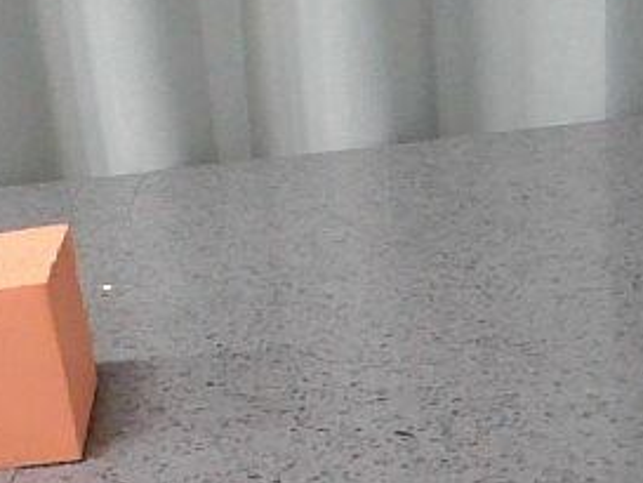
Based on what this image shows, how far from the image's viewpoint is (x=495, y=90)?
706mm

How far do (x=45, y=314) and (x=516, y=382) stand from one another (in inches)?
6.15

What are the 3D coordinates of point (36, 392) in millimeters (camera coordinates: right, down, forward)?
(-89, 48, 357)

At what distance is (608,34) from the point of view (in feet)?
2.221

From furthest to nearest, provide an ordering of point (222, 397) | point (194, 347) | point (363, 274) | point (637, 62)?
point (637, 62) > point (363, 274) > point (194, 347) > point (222, 397)

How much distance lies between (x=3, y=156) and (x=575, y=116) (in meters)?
0.341

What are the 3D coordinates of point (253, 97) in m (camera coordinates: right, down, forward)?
(-0.041, -0.087, 0.704)

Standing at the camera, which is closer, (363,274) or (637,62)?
(363,274)

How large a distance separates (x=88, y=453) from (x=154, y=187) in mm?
312

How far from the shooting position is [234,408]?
391 mm

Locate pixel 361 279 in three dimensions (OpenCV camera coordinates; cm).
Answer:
(1.7, 1.6, 49.7)

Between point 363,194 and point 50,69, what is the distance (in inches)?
8.92

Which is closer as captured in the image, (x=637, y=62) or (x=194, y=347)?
(x=194, y=347)

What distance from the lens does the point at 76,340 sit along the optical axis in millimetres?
384

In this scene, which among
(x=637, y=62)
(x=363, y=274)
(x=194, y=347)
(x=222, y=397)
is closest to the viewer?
(x=222, y=397)

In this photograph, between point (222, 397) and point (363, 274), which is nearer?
point (222, 397)

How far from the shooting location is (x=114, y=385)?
1.369ft

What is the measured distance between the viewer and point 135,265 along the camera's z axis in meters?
0.540

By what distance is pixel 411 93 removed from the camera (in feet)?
2.304

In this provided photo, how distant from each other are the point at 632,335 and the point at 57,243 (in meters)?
0.201

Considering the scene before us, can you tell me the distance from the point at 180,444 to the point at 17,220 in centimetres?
29.8

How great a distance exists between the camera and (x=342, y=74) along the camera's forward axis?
0.681 metres

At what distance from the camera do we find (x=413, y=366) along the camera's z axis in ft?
1.348
